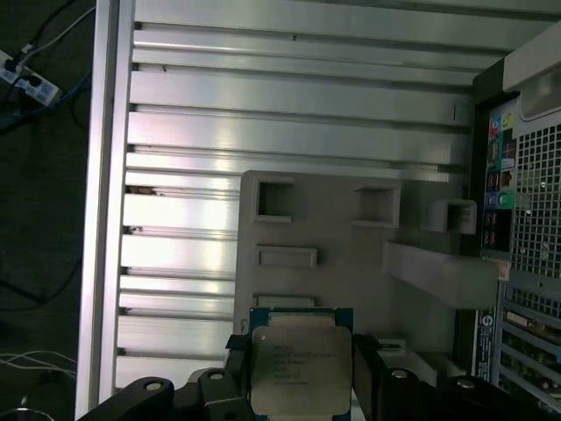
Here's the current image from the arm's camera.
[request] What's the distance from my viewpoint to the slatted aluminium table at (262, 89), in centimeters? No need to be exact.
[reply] I'd say 34 centimeters.
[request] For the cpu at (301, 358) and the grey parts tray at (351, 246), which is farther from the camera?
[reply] the grey parts tray
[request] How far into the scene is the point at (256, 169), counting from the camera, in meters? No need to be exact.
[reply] Its depth is about 0.34 meters.
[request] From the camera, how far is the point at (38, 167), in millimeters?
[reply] Looks like 1133 millimeters.
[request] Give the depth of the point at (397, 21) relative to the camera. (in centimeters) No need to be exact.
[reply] 34 centimeters.
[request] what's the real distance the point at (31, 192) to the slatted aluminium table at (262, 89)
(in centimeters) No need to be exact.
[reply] approx 113 centimeters
